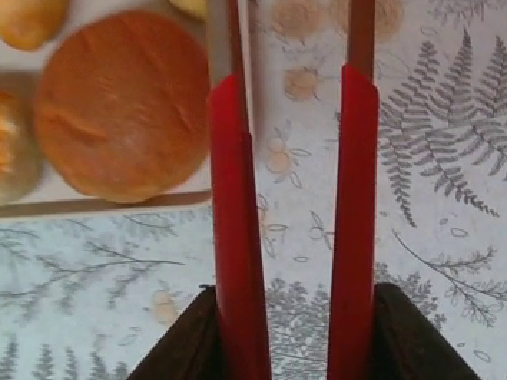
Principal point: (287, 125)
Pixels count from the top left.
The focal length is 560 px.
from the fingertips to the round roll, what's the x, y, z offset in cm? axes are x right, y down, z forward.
(-7.6, -4.2, 15.4)
